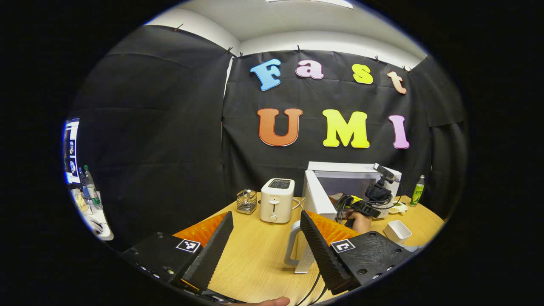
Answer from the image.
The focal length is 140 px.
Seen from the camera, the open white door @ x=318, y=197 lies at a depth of 22.7 centimeters.
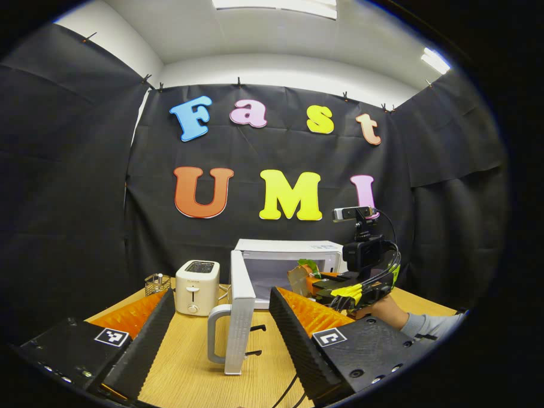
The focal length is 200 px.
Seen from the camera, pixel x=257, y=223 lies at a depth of 99.6 centimeters.
